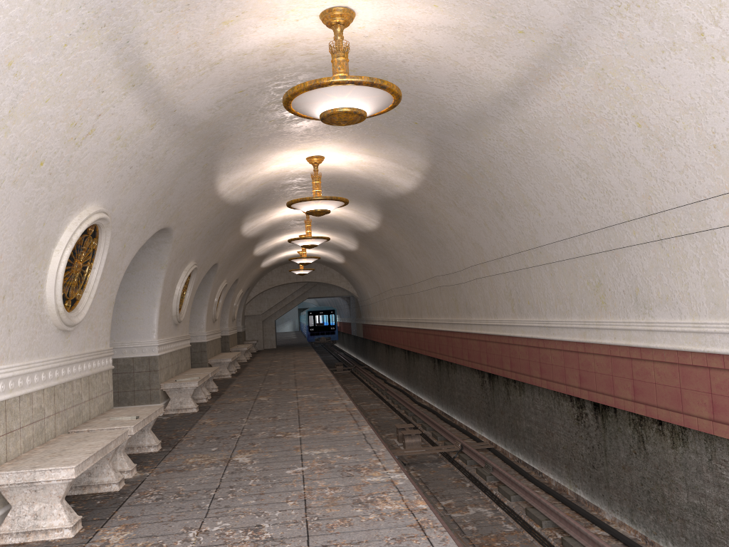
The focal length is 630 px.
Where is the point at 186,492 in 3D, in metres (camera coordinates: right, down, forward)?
(-1.55, 1.91, 5.50)

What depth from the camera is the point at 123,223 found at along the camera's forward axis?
7.07 meters

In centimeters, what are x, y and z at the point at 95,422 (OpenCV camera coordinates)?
(-279, 154, 655)

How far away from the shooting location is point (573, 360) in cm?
772

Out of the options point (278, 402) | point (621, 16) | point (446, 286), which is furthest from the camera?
point (446, 286)

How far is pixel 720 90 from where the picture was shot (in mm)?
4178

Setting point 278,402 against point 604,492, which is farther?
point 278,402

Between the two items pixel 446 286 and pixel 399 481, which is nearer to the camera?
pixel 399 481

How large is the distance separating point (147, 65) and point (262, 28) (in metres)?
1.03

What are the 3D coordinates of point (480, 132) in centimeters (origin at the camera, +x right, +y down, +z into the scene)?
(133, -162, 724)

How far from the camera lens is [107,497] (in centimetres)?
549

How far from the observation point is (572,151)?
20.2 ft

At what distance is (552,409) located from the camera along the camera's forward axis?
8660 millimetres

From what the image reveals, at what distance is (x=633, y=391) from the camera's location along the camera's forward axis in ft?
20.9

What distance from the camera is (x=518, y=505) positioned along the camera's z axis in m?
7.83

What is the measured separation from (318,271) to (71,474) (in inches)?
979

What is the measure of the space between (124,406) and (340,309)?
30780 mm

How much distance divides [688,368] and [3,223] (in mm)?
5591

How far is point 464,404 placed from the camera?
1316 cm

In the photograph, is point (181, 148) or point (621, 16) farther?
point (181, 148)

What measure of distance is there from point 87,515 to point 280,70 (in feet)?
14.4

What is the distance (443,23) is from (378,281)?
16556mm

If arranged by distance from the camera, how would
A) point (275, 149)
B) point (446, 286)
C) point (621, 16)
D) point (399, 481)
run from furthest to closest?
point (446, 286), point (275, 149), point (399, 481), point (621, 16)
